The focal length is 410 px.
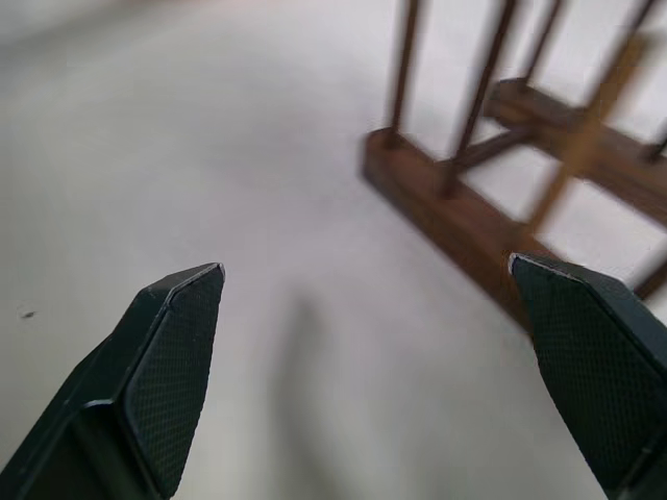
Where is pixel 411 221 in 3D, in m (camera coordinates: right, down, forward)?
(0.039, -0.013, 0.191)

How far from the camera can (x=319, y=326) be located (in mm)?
152

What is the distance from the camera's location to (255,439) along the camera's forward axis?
125 mm

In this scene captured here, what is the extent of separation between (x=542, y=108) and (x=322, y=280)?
16.8 cm

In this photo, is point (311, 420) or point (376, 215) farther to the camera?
point (376, 215)

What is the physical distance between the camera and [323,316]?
0.155 meters

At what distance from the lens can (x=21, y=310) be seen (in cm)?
15.3

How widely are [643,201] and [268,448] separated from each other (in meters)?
0.210

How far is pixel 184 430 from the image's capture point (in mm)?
76

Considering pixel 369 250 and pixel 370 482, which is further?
pixel 369 250

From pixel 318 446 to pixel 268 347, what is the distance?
0.121 ft

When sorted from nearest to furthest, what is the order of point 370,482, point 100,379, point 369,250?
point 100,379
point 370,482
point 369,250

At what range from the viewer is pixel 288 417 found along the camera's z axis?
130 mm

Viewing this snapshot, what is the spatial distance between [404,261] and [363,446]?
78 mm

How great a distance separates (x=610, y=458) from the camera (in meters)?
0.066

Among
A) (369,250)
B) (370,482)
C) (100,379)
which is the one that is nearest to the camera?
(100,379)

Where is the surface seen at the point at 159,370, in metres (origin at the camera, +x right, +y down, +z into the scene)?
(-0.027, 0.020, 0.066)

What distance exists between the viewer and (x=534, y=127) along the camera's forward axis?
0.232m

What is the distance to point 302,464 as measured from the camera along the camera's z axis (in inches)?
4.80

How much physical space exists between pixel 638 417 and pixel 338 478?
8.4 cm

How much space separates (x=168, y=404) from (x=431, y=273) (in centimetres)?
12.7

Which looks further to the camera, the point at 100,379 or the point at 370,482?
the point at 370,482

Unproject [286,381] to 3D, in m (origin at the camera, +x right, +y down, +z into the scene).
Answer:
(-0.014, 0.044, 0.137)
